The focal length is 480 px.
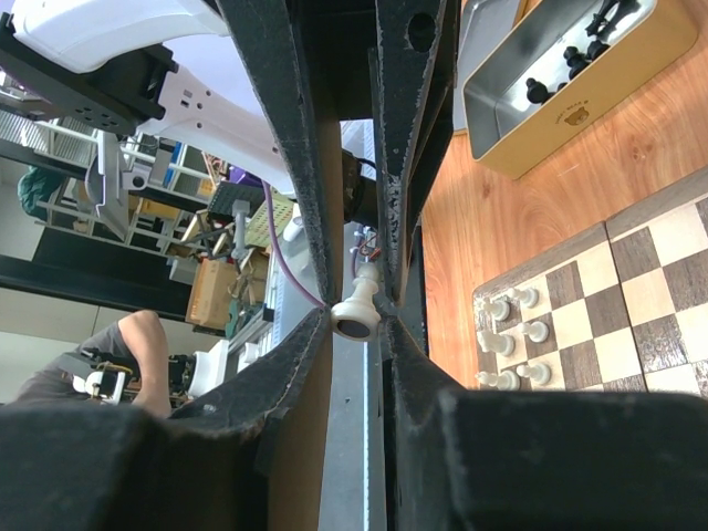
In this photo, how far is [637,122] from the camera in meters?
0.356

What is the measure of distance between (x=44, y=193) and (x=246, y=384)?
513.9 centimetres

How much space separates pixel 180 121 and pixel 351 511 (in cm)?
47.8

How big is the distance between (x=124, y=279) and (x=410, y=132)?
4.762 meters

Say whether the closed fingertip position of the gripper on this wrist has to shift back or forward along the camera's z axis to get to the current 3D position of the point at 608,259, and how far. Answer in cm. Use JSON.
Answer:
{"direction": "forward", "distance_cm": 17.2}

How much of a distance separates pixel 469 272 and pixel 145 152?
797mm

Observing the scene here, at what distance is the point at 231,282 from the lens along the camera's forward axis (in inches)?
150.11

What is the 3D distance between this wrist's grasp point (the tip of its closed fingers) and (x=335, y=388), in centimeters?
56.5

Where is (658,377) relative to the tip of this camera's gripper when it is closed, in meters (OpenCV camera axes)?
(0.180, 0.050, 0.123)

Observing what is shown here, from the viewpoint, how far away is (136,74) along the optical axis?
42.3 cm

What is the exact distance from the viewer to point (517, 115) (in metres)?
0.483

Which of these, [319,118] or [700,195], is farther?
[700,195]

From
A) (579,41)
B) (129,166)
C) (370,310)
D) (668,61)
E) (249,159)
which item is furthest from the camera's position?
(129,166)

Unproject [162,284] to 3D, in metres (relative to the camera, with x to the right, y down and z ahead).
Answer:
(-1.772, 0.179, 4.477)

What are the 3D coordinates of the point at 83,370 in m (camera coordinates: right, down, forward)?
(-0.561, 0.217, 1.007)

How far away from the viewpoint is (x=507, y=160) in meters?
0.442

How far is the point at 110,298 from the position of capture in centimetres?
418.5

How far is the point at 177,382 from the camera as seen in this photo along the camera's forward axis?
1.183m

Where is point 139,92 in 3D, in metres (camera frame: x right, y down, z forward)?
(-0.190, -0.154, 0.428)

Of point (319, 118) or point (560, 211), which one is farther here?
point (560, 211)

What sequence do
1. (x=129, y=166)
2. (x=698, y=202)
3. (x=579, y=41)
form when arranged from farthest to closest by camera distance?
(x=129, y=166) → (x=579, y=41) → (x=698, y=202)

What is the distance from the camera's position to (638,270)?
0.983ft

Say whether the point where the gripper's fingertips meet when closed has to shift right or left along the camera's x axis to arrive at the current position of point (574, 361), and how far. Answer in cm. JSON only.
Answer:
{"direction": "right", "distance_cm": 15.4}

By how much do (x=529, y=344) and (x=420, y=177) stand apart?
0.245 metres

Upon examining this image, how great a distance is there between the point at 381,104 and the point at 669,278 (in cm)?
24.5

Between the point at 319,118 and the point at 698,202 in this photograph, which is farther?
the point at 698,202

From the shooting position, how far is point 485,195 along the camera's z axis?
50.2cm
